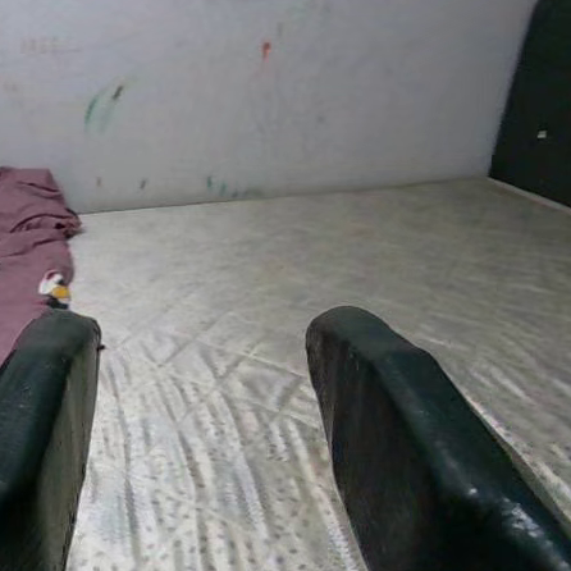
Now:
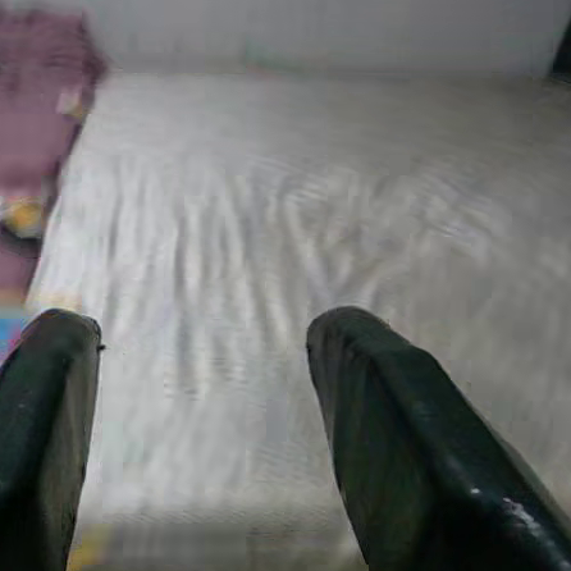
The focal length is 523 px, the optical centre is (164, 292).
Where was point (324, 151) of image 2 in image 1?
hidden
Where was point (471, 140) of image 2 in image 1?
[447, 288]
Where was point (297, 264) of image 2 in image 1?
[327, 526]
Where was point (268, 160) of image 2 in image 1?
[264, 350]
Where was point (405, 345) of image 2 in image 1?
on the gripper
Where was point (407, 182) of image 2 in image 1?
hidden
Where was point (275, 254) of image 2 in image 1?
[302, 511]
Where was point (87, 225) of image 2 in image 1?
[107, 491]
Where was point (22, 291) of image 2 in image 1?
out of view
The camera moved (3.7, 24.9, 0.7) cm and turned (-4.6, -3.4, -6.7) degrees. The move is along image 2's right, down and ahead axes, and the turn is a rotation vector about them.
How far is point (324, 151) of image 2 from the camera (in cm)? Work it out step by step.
Match in image 1: hidden, so can't triangulate
Depth by eye ~ 84.6 cm
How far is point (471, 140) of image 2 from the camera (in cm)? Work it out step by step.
Match in image 1: (447, 288)
Lens distortion: small
Without the rotation = (447, 288) rotated by (4.6, 3.4, 6.7) degrees = (490, 281)
Shift in y = 281 - 140 = 141 px
Pixels from centre = 281 - 292 = -11 px
Depth = (focal length * move down - pixels from centre * move ahead) / shift = (523 * 24.9 - (-11) * 0.7) / 141 = (13022.7 - (-7.7)) / 141 = 13030.4 / 141 = 92.4 cm
